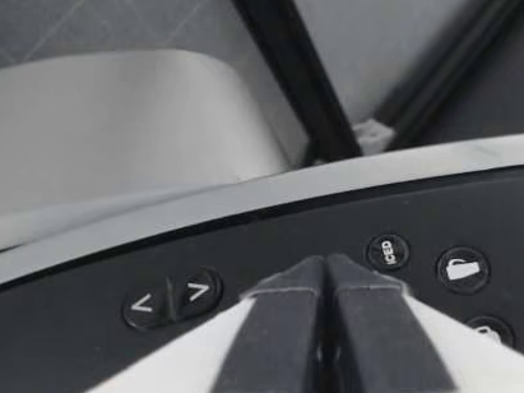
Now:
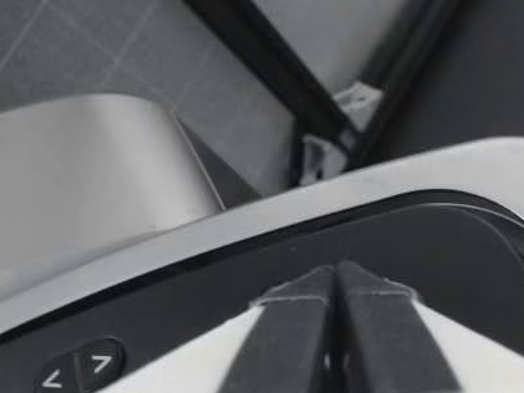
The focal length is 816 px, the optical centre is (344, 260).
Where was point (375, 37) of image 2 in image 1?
[395, 74]
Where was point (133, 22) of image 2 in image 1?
[183, 13]
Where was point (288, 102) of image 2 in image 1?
[308, 123]
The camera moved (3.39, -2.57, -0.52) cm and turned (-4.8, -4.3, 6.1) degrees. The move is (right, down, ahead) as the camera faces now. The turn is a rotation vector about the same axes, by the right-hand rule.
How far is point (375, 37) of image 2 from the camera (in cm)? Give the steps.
In image 1: (395, 74)
Lens distortion: small
With the camera's turn undone = (395, 74) rotated by (4.8, 4.3, -6.1) degrees = (434, -9)
Disparity in x = 434 - 375 = 59 px
Pixels from centre = 434 - 344 = 90 px
Depth = (focal length * move right - pixels from centre * move ahead) / disparity = (816 * 3.39 - 90 * (-0.52)) / 59 = (2766.24 - (-46.8)) / 59 = 2813.04 / 59 = 47.7 cm
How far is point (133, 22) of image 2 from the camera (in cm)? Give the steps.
In image 1: (183, 13)
Lens distortion: small
With the camera's turn undone = (183, 13) rotated by (4.8, 4.3, -6.1) degrees = (213, -44)
Disparity in x = 213 - 133 = 80 px
Pixels from centre = 213 - 344 = -131 px
Depth = (focal length * move right - pixels from centre * move ahead) / disparity = (816 * 3.39 - (-131) * (-0.52)) / 80 = (2766.24 - 68.12) / 80 = 2698.12 / 80 = 33.7 cm
